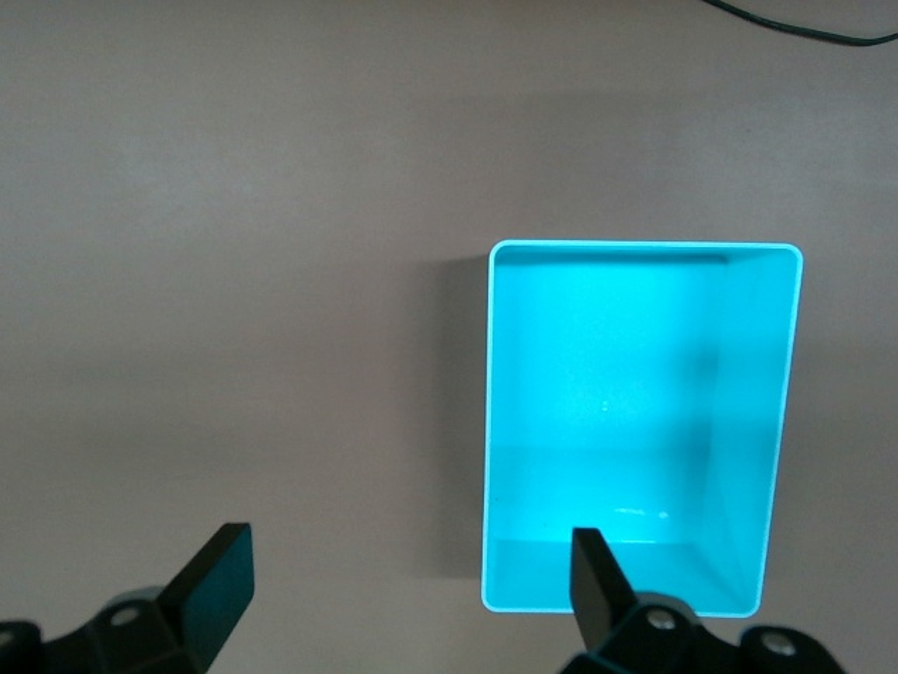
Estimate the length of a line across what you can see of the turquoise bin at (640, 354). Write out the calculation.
Physical size ≈ 25.5 cm
Opposite edges: (487, 423), (780, 430)
Size in pixels = √((780 − 487)² + (430 − 423)²) = 293 px
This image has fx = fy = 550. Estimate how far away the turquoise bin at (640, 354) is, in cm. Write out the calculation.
Distance = focal length × physical size / size in pixels = 550 × 25.5 / 293 = 47.9 cm
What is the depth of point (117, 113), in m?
0.500
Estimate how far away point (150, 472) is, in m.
0.563
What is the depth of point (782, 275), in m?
0.428
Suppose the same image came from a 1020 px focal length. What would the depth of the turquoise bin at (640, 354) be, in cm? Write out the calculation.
Distance = focal length × physical size / size in pixels = 1020 × 25.5 / 293 = 88.8 cm
